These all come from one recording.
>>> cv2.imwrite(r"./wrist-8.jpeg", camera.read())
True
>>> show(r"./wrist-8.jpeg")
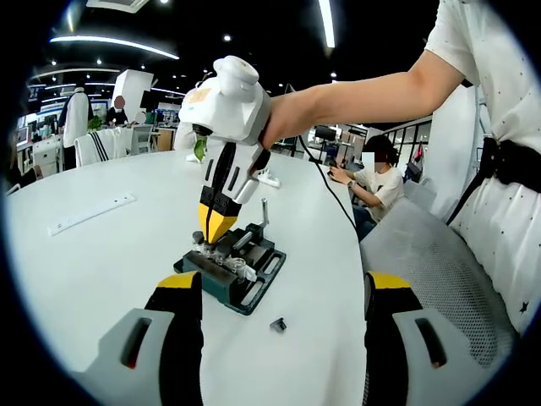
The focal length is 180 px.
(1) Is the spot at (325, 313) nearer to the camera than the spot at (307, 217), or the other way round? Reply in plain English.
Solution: In this photo, of the spot at (307, 217) and the spot at (325, 313), the one closer to the camera is the spot at (325, 313).
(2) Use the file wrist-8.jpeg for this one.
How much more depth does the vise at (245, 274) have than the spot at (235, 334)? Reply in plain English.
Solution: From the viewpoint, the vise at (245, 274) is farther than the spot at (235, 334) by approximately 0.058 m.
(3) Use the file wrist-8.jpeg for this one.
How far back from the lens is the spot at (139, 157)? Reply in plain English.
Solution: Relative to the camera, the spot at (139, 157) sits at a depth of 0.757 m.
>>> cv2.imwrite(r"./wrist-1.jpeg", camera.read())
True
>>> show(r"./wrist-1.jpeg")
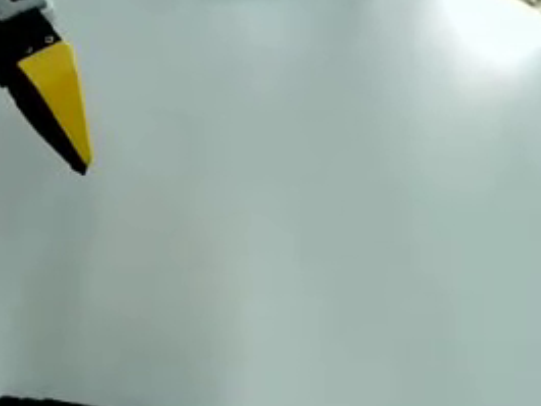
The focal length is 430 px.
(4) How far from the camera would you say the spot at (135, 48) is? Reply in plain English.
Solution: The camera sees the spot at (135, 48) at a depth of 0.316 m.
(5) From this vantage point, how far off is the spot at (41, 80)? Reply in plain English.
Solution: From the viewpoint of this photo, the spot at (41, 80) is 0.132 m away.
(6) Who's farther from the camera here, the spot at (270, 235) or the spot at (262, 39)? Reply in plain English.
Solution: For the spot at (270, 235) versus the spot at (262, 39), the deeper object is the spot at (262, 39).
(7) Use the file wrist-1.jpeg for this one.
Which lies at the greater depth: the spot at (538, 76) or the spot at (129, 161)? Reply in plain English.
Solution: In terms of distance to the camera, between the spot at (538, 76) and the spot at (129, 161) the larger belongs to the spot at (538, 76).
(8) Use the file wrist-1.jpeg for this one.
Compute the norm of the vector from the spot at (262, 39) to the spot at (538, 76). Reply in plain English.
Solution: The direct distance between the spot at (262, 39) and the spot at (538, 76) works out to 0.367 m.
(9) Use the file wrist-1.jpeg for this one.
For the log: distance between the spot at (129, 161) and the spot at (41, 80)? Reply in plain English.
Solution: The spot at (129, 161) and the spot at (41, 80) sit about 0.119 m from each other.
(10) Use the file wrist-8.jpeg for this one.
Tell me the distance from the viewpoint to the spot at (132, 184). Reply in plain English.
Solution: The range from the camera to the spot at (132, 184) is 0.452 m.
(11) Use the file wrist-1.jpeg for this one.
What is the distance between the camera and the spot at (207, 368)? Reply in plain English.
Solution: The camera sees the spot at (207, 368) at a depth of 0.190 m.
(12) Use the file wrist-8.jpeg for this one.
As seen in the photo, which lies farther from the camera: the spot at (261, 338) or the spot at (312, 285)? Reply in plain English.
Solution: When the spot at (261, 338) and the spot at (312, 285) are compared by camera distance, the farther is the spot at (312, 285).
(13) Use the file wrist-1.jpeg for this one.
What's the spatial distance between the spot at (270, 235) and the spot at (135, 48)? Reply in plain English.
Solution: The segment joining the spot at (270, 235) and the spot at (135, 48) has a length of 0.191 m.
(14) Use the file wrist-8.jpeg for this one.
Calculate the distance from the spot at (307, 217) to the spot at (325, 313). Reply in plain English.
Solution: In the real scene, the spot at (307, 217) and the spot at (325, 313) are separated by 0.320 m, point to point.
